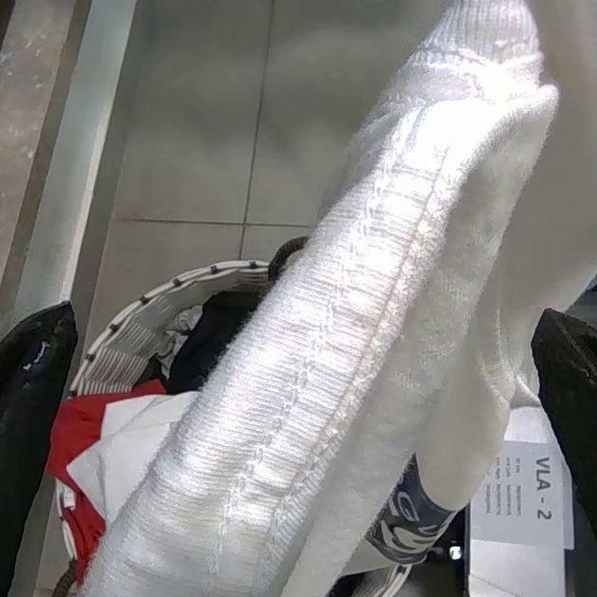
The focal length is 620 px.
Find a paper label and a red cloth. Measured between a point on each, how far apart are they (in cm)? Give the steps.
Paper label: pixel (518, 506), depth: about 59.8 cm
Red cloth: pixel (75, 435), depth: about 54.3 cm
Gap in the image plane: about 42.2 cm
Depth gap = 59.8 - 54.3 = 5.5 cm
Straight-line distance = sqrt(gap in the image plane^2 + depth gap^2) = sqrt(42.2^2 + 5.5^2) = 42.6 cm
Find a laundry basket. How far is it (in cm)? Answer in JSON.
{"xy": [134, 338], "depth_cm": 65.5}
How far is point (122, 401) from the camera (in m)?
0.537
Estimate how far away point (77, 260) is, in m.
0.961
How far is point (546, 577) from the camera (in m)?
0.580
